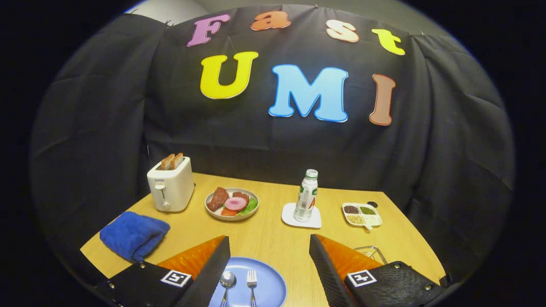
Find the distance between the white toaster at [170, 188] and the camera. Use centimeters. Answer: About 47.6 cm from the camera.
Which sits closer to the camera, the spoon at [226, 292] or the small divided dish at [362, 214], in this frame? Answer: The spoon.
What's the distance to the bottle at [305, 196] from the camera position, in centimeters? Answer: Close to 50.1 cm.
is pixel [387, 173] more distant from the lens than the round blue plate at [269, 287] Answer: yes
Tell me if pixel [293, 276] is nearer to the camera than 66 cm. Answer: yes
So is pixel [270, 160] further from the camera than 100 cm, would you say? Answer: no
